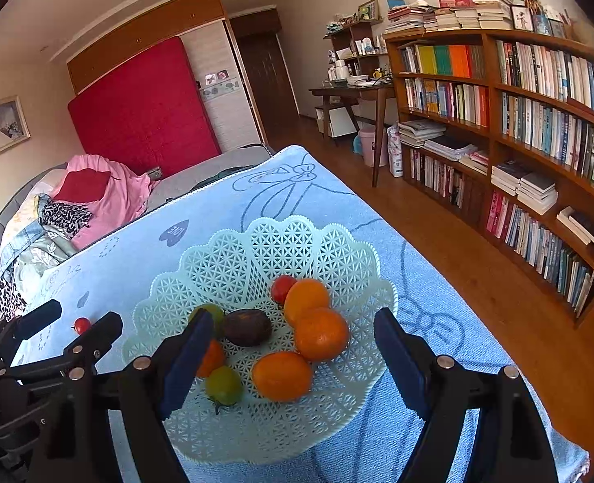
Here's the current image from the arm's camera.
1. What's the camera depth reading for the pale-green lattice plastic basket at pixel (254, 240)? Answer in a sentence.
It's 10.0 inches away.
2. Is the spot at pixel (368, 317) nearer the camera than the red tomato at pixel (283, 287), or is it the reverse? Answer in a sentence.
The spot at pixel (368, 317) is closer.
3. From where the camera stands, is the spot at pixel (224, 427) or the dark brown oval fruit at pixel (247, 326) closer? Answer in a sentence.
Pretty sure it's the spot at pixel (224, 427).
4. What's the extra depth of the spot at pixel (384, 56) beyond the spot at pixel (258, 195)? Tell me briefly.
Estimated 47.9 inches.
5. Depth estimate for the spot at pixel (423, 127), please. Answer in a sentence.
It's 54.3 inches away.
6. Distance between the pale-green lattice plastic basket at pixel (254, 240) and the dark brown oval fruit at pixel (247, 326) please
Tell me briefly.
Somewhere around 3.7 inches.
